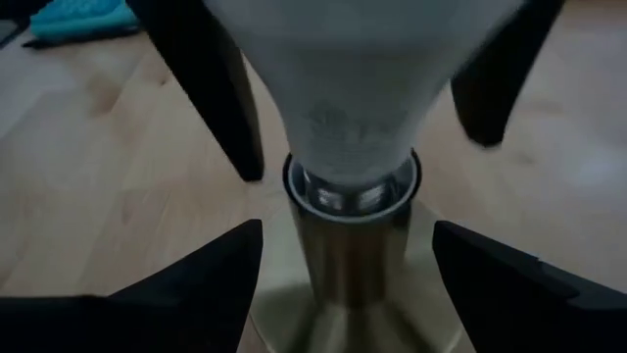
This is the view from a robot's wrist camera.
Taking depth into account, what's the distance between the spot at x=19, y=200 and the spot at x=369, y=206?
A) 9 cm
B) 15 cm
C) 5 cm
D) 25 cm
D)
Taking depth into account, what's the distance between the spot at x=61, y=135 and the spot at x=66, y=211?
A) 6 cm
B) 16 cm
C) 9 cm
C)
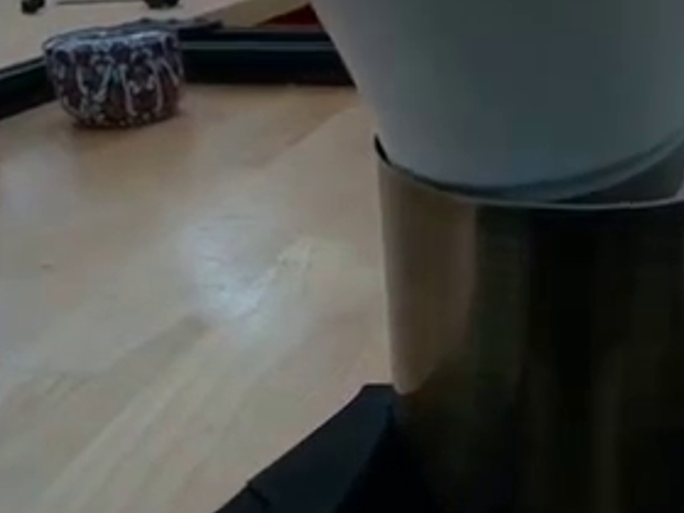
Taking depth into account, what's the distance between the spot at x=30, y=207 and the spot at x=33, y=450?
A) 4 cm
B) 6 cm
C) 15 cm
D) 10 cm
C)
Taking depth into account, what's the distance between the spot at x=395, y=249 and the spot at x=128, y=450?
A) 20 cm
B) 10 cm
B)
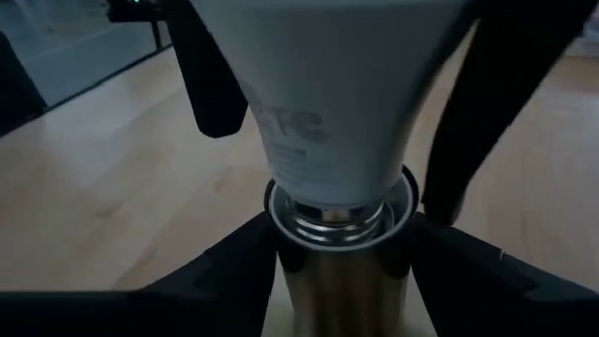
Taking depth into account, what's the distance between the spot at x=18, y=285 and the spot at x=44, y=10?
A) 80 cm
B) 263 cm
C) 145 cm
D) 477 cm
D)
Taking depth into account, what's the distance between the spot at x=295, y=111 and the spot at x=331, y=231?
A) 6 cm
B) 2 cm
C) 4 cm
D) 1 cm
C)
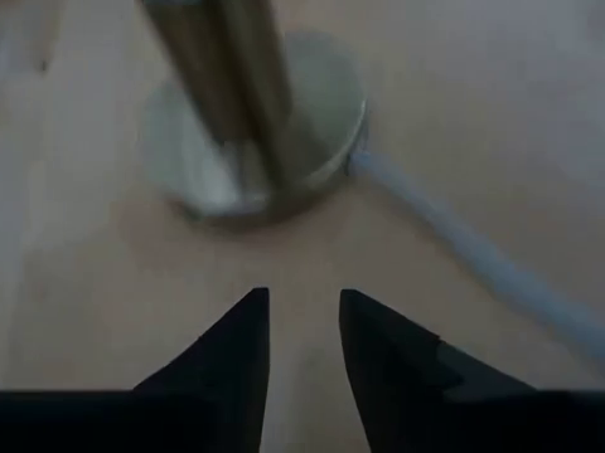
Taking depth into account, what's the distance between the spot at x=33, y=268 and the spot at x=369, y=422?
A) 142 cm
B) 68 cm
C) 16 cm
D) 33 cm
C)
Taking depth into account, what's the distance between the spot at x=223, y=198 and the spot at x=561, y=254?
A) 17 cm
B) 12 cm
B)
